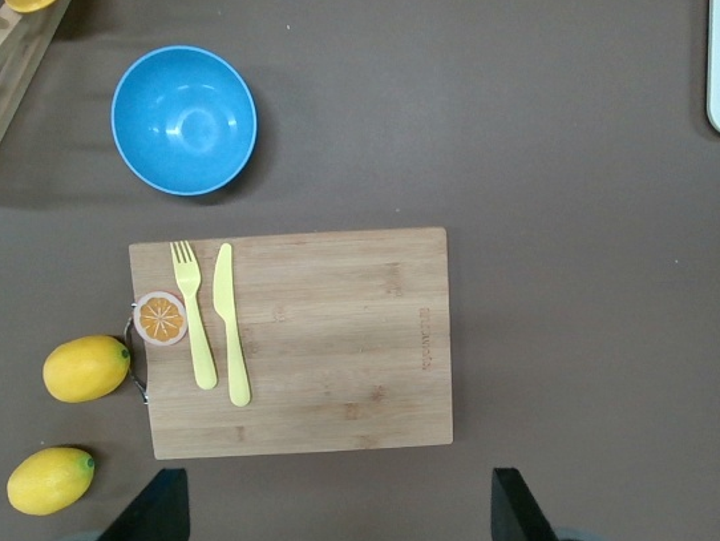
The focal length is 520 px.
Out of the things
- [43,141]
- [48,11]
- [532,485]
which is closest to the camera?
[48,11]

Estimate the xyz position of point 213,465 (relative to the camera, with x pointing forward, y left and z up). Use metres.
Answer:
(0.577, 0.165, -0.220)

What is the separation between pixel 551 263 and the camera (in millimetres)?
549

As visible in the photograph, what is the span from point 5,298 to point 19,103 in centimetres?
20.5

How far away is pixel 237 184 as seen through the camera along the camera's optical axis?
544mm

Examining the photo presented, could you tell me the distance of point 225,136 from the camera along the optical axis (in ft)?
1.72

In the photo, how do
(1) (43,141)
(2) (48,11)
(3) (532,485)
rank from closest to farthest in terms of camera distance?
(2) (48,11), (1) (43,141), (3) (532,485)

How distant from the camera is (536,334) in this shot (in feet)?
1.83

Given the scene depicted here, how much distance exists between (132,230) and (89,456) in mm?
252

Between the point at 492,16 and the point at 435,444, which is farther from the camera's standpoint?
the point at 435,444

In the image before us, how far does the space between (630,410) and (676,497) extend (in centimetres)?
12.5

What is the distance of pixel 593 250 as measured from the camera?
1.794 ft

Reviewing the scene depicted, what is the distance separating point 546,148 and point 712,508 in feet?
1.52

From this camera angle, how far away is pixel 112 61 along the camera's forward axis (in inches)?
20.88

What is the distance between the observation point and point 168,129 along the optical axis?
1.711 ft

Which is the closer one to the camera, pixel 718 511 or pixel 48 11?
pixel 48 11

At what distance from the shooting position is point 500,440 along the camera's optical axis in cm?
57.1

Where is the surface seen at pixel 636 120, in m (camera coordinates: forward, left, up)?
(0.532, -0.290, 0.157)

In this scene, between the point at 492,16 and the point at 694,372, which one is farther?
the point at 694,372

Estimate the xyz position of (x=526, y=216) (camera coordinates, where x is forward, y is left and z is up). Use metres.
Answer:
(0.544, -0.178, 0.058)

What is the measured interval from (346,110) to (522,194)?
20.4 centimetres

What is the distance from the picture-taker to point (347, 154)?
21.22 inches

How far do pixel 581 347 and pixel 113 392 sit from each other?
0.52m
